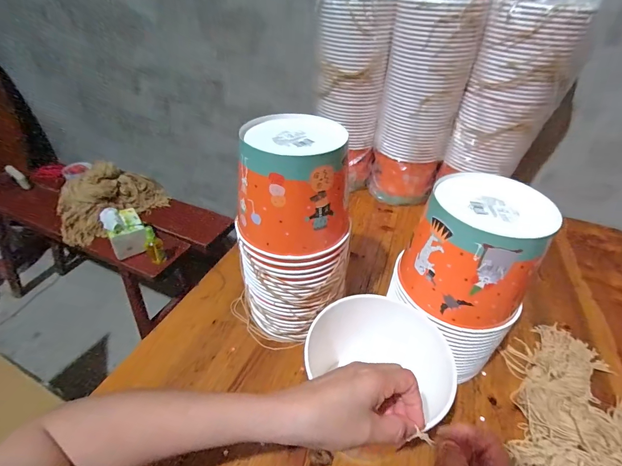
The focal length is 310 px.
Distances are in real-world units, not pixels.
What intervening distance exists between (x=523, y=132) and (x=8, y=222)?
5.603ft

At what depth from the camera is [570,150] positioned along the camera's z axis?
0.726 meters

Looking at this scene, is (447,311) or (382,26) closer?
(447,311)

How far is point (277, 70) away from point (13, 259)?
134.2cm

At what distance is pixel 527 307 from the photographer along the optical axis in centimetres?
56.0

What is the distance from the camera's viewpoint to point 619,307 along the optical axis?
56.7 cm

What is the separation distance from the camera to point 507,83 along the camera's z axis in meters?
0.568

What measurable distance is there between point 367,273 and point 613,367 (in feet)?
1.327

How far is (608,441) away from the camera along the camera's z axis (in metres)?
0.365

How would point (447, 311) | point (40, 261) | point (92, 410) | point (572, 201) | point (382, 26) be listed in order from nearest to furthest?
point (92, 410) < point (447, 311) < point (382, 26) < point (572, 201) < point (40, 261)

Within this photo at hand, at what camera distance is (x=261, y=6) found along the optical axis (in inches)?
33.50

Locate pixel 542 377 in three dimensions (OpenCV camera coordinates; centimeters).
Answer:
(33.4, 20.8, 43.9)

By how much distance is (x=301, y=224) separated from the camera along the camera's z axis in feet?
1.221

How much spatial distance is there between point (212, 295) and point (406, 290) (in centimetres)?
36.0

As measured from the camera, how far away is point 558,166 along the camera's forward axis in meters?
0.752

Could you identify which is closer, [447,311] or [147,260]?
[447,311]

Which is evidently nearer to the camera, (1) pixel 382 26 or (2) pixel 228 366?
(2) pixel 228 366

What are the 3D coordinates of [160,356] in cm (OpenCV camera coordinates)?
(-22.9, 18.9, 47.0)

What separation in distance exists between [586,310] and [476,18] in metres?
0.570

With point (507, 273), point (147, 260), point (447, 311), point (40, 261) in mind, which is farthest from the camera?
point (40, 261)

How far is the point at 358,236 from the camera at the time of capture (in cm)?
71.7

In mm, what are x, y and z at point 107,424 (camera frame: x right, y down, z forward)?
(-165, 156, 251)

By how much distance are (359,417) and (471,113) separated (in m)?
0.630
